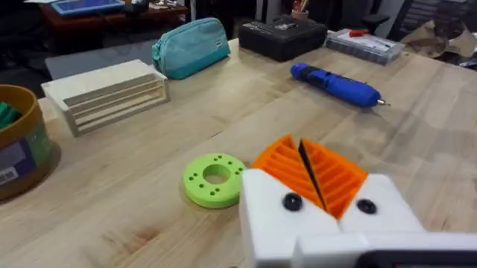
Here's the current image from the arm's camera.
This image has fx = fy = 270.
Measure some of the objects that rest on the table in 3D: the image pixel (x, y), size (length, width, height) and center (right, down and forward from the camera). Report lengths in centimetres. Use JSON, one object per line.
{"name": "green ring", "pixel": [203, 193], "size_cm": [8.7, 7.6, 2.1], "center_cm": [-3.4, 6.3, 37.0]}

